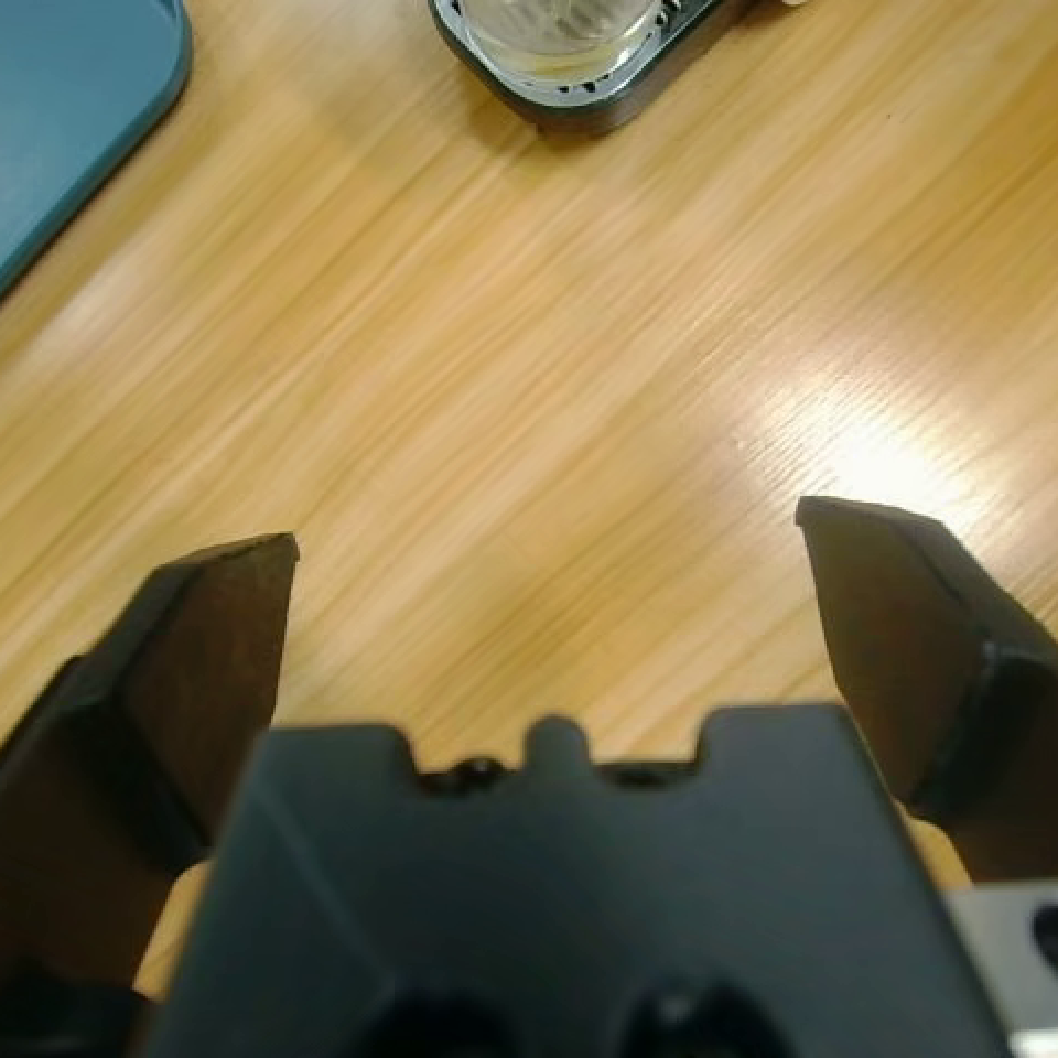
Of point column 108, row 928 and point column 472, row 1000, point column 108, row 928 is lower.
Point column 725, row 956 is 19.8 cm above the table.
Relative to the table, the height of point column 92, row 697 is 16.9 cm.
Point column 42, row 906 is 17.6 cm above the table.
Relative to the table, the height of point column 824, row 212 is 0.0 cm.
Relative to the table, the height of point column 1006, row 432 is 0.0 cm.
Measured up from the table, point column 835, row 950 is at 19.7 cm.
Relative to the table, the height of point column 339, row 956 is 19.8 cm.
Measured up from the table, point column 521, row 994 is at 19.9 cm.
